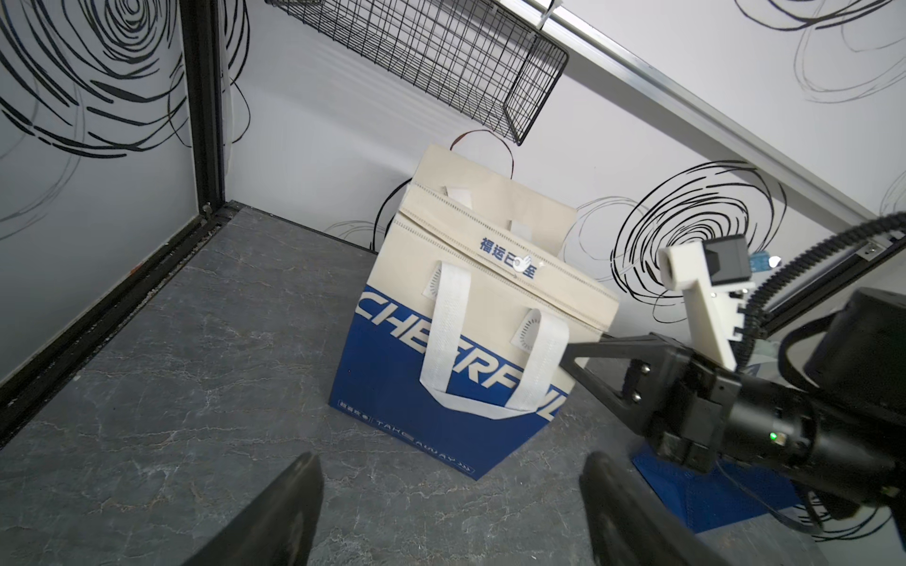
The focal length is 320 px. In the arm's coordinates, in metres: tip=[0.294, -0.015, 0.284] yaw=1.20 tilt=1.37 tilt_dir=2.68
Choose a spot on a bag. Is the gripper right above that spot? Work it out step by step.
Bag: pixel (473, 309)
Spot straight below the gripper: below the image
Offset right in the image ≈ 0.047 m
Offset up in the image ≈ 0.142 m
Image right, in the arm's axes = (cos(yaw), sin(yaw)) = (cos(1.20), sin(1.20)) = (0.362, 0.932)
Image up, in the arm's axes = (-sin(yaw), cos(yaw)) = (-0.932, 0.362)
Move = offset right × image right + offset up × image up = 0.047 × (0.362, 0.932) + 0.142 × (-0.932, 0.362) = (-0.115, 0.095) m
Goal = tip + move = (0.294, -0.015) + (-0.115, 0.095) = (0.179, 0.080) m
Length of the move = √((-0.115)² + 0.095²) = 0.149 m
Lined up (within 0.02 m)? 0.149 ≥ 0.02, so no
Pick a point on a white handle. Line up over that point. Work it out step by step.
White handle: pixel (454, 284)
Spot straight below the gripper: below the image
Offset right in the image ≈ 0.027 m
Offset up in the image ≈ 0.150 m
Image right, in the arm's axes = (cos(yaw), sin(yaw)) = (cos(1.20), sin(1.20)) = (0.362, 0.932)
Image up, in the arm's axes = (-sin(yaw), cos(yaw)) = (-0.932, 0.362)
Move = offset right × image right + offset up × image up = 0.027 × (0.362, 0.932) + 0.150 × (-0.932, 0.362) = (-0.130, 0.079) m
Goal = tip + move = (0.294, -0.015) + (-0.130, 0.079) = (0.164, 0.064) m
Length of the move = √((-0.130)² + 0.079²) = 0.152 m
Lined up already (within 0.02 m)? 0.152 ≥ 0.02, so no
